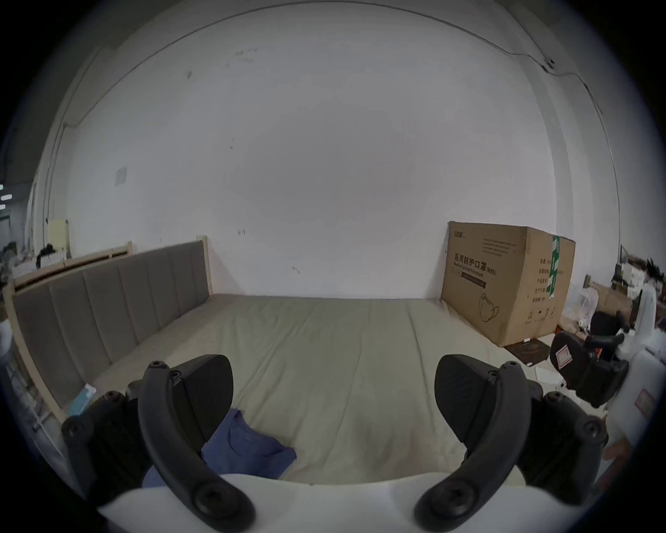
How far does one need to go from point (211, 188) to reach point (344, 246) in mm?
908

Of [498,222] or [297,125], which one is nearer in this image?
[297,125]

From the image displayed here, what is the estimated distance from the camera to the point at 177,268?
2.644 feet

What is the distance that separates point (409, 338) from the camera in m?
0.72

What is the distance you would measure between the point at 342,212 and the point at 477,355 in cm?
94.9

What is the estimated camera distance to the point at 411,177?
1.02 m

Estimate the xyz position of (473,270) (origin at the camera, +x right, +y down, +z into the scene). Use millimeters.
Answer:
(713, 14, 845)

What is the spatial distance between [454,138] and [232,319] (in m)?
1.66

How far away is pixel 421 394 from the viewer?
0.43 meters

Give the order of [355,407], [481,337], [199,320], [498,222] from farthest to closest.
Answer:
1. [498,222]
2. [199,320]
3. [481,337]
4. [355,407]

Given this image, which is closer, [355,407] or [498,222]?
[355,407]

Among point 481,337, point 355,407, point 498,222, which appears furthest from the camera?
point 498,222

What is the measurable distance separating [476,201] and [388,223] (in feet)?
2.14

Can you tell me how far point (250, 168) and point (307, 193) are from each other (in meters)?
0.39

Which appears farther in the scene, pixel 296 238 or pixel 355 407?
pixel 296 238

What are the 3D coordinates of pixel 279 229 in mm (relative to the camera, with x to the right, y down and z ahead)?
(-310, -216, 1086)

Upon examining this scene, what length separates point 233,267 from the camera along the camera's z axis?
1.13 m

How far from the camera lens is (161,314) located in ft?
2.18

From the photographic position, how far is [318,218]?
1.07 metres

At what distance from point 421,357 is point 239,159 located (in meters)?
1.36

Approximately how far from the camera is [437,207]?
1.05 meters

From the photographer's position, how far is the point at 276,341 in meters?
0.69

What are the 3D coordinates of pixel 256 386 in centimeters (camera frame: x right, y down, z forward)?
(-21.3, 33.0, 45.8)
